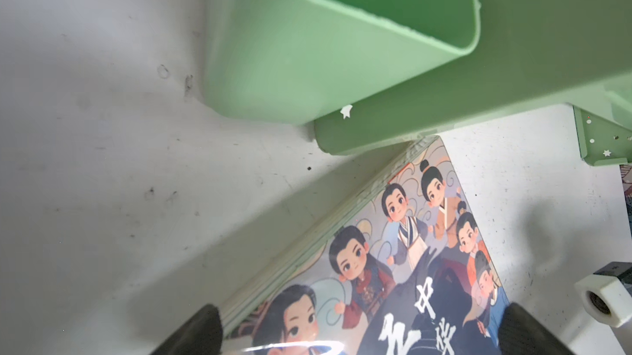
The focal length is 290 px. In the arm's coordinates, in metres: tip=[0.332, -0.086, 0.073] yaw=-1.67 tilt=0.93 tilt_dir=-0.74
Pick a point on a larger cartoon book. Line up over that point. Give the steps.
Larger cartoon book: pixel (362, 327)
Going straight down, the gripper lands at: (302, 299)
Offset right in the picture ≈ 0.033 m
Offset up in the picture ≈ -0.016 m
Picture right, in the arm's axes = (cos(yaw), sin(yaw)) = (cos(-1.67), sin(-1.67)) = (-0.099, -0.995)
Picture up, in the arm's axes = (-sin(yaw), cos(yaw)) = (0.995, -0.099)
Move = offset right · picture right + offset up · picture up = 0.033 · (-0.099, -0.995) + (-0.016) · (0.995, -0.099) = (-0.019, -0.031) m
New position = tip + move = (0.332, -0.086) + (-0.019, -0.031) = (0.313, -0.117) m
Distance to move = √((-0.019)² + (-0.031)²) = 0.036 m
Lined up already (within 0.02 m)? 0.036 ≥ 0.02, so no
